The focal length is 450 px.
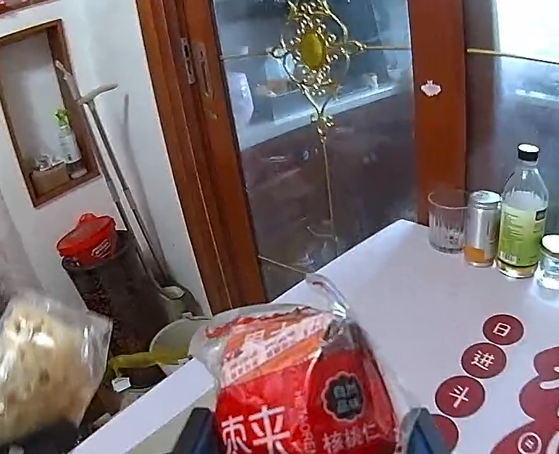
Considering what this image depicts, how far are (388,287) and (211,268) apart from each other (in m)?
0.870

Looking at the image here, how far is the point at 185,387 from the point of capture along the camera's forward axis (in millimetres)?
505

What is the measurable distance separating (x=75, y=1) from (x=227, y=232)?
1004 millimetres

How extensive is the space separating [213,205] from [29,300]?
3.608 ft

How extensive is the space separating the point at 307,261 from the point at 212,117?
0.463 metres

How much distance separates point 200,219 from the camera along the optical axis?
1336 mm

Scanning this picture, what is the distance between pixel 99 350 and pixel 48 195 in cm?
144.1

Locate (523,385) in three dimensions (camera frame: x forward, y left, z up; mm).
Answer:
(420, -275, -170)

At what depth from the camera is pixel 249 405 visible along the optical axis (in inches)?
3.98

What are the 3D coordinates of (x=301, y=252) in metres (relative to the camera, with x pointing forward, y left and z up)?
(1.170, -0.058, -0.067)

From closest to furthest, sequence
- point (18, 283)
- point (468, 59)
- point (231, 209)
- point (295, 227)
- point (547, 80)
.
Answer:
point (547, 80) → point (468, 59) → point (295, 227) → point (231, 209) → point (18, 283)

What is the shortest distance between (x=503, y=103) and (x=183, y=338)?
4.085 ft

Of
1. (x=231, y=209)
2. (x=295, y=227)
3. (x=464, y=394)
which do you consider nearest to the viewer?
(x=464, y=394)

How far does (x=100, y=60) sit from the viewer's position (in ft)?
4.452

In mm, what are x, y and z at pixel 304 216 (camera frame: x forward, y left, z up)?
(1101, -62, 25)

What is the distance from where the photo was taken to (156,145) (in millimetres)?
1335

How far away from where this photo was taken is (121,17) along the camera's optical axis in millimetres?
1188

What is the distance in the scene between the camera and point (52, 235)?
1.445 m

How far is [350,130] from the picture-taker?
88.6 cm

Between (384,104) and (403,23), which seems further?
(384,104)

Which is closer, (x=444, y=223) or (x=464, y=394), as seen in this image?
(x=464, y=394)

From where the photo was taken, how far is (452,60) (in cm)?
62.3

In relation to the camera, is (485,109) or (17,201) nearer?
(485,109)
